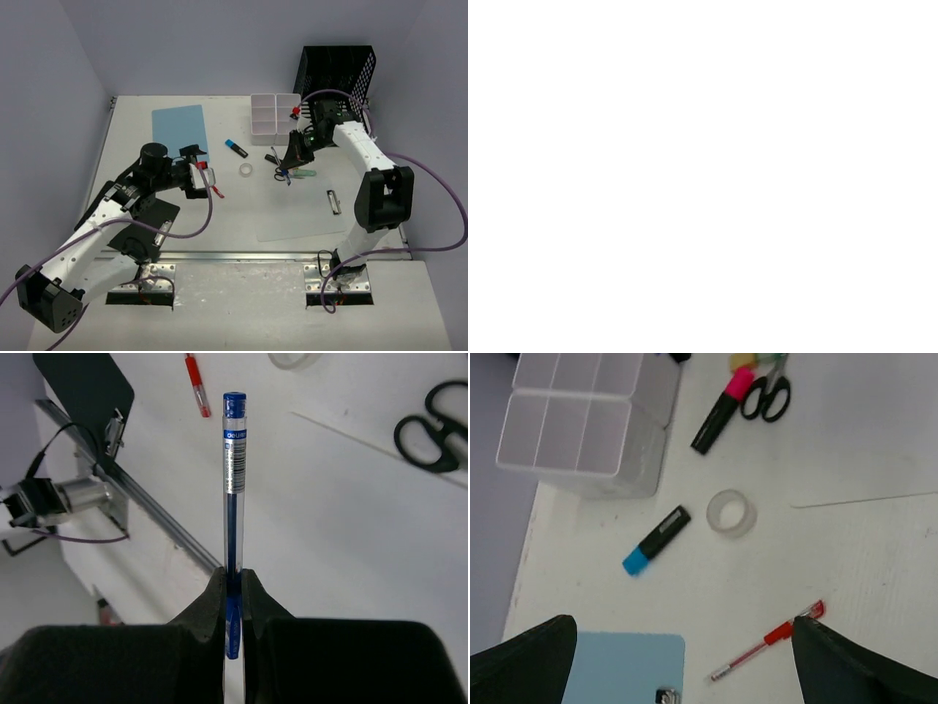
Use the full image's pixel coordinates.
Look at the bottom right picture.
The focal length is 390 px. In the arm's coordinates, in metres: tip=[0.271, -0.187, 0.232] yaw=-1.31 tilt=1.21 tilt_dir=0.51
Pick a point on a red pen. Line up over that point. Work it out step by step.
Red pen: pixel (764, 642)
Going straight down, the gripper lands at: (840, 657)
Gap right in the picture: about -0.069 m
Gap up in the picture: about 0.016 m
Picture right, in the arm's axes = (cos(yaw), sin(yaw)) = (cos(-1.31), sin(-1.31)) = (0.258, -0.966)
Picture up, in the arm's axes = (-sin(yaw), cos(yaw)) = (0.966, 0.258)
Move = gap right * picture right + gap up * picture up = -0.069 * (0.258, -0.966) + 0.016 * (0.966, 0.258) = (-0.002, 0.071) m
Target = tip + move = (0.271, -0.187) + (-0.002, 0.071) = (0.269, -0.116) m
Distance to move = sqrt((-0.002)^2 + 0.071^2) = 0.071 m
Already lined up (within 0.02 m)? 0.071 >= 0.02, so no
